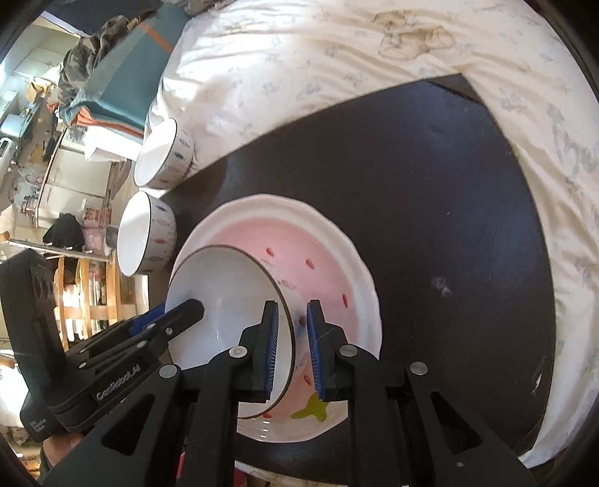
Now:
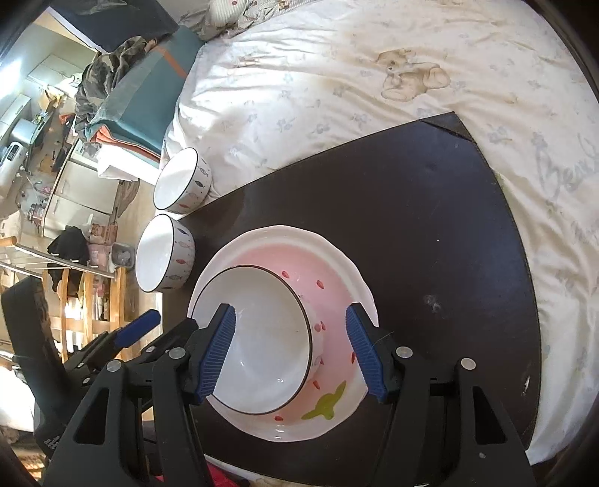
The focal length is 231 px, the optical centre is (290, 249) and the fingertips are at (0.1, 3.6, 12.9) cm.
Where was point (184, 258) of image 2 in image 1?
[163, 238]
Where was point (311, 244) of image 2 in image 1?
[297, 215]
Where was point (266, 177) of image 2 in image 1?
[250, 143]
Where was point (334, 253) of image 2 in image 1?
[325, 226]
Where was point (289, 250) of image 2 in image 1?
[273, 223]
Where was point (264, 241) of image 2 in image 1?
[244, 214]
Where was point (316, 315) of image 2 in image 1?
[303, 304]
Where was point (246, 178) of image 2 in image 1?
[229, 146]
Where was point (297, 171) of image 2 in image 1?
[284, 135]
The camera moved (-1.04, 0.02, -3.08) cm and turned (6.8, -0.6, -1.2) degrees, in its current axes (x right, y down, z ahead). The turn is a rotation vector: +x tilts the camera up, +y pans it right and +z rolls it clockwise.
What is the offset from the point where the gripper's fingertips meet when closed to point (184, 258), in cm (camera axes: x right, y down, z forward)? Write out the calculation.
Same point in image 1: (163, 238)
Lens distortion: too large to triangulate
Depth by eye ~ 27.7 cm
Right of the camera ~ -13.8 cm
Down from the camera ~ 1.2 cm
From the fingertips = (right, down, depth) - fingertips = (-13.8, 1.2, 27.7) - (0.1, 3.6, 12.9) = (-13.9, -2.4, 14.8) cm
If I closed now, would that point be between the fingertips? no
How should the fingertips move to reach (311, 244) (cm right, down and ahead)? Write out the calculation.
Same point in image 1: (297, 215)
Lens distortion: small
Without the rotation = (297, 215) rotated by (-6.8, 0.6, 1.2) degrees = (300, 243)
Parallax in x = 300 - 311 = -11 px
Pixels from centre = 300 - 290 = 10 px
Depth = (focal length * move right - pixels from centre * move ahead) / parallax = (231 * (-1.04) - 10 * (-3.08)) / (-11) = (-240.24 - (-30.8)) / (-11) = -209.44 / (-11) = 19.0 cm
Right of the camera = (x - centre x) * depth / focal length = (311 - 290) * 19.0 / 231 = 1.7 cm
Down from the camera = (y - centre y) * depth / focal length = (244 - 249) * 19.0 / 231 = -0.4 cm
From the fingertips = (right, down, depth) - fingertips = (1.7, -0.4, 19.0) - (0.1, 3.6, 12.9) = (1.6, -4.0, 6.1) cm
If I closed now, would that point be between the fingertips? no
